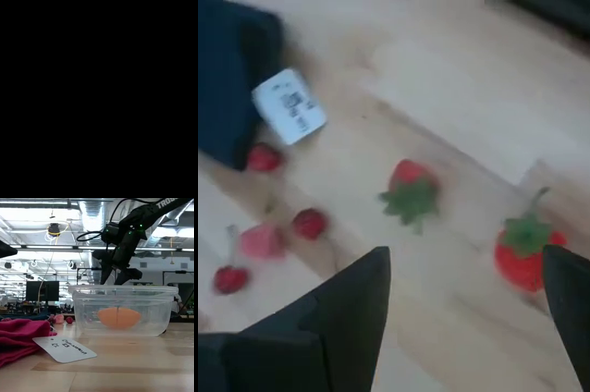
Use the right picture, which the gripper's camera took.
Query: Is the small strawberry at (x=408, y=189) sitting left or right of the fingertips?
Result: Relative to the end effector, the small strawberry at (x=408, y=189) falls on the left.
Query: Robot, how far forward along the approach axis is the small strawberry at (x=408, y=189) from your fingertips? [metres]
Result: In the pointing direction, the distance still to close between the jaws and the small strawberry at (x=408, y=189) is 0.099m.
